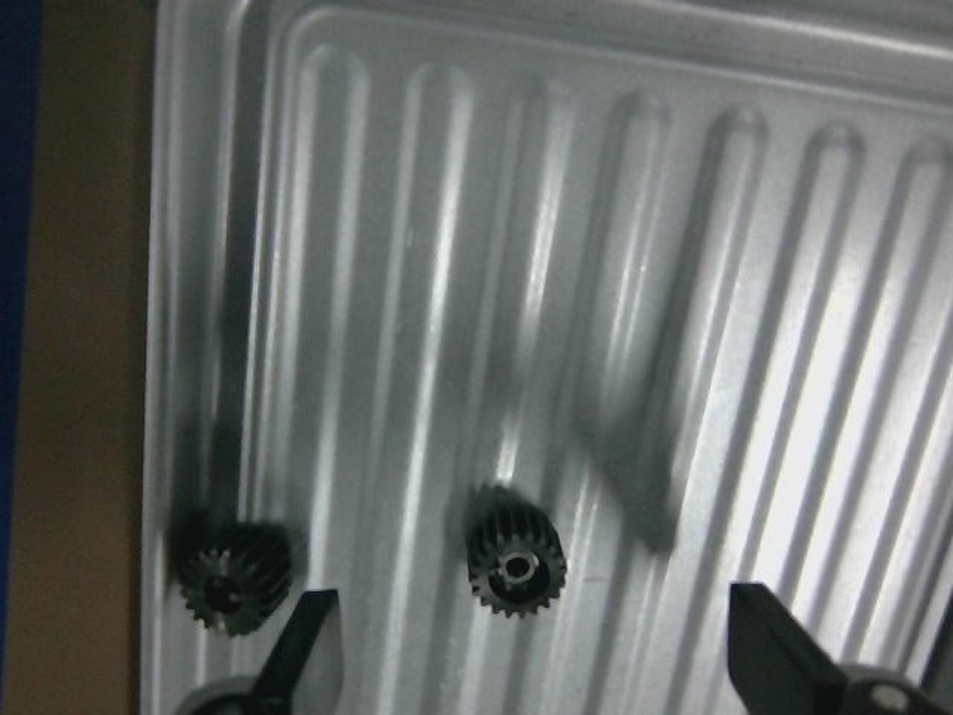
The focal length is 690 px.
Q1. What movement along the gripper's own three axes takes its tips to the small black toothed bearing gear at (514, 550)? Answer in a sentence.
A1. The fingertips need to go 4mm to the left, 17mm up and 9mm back.

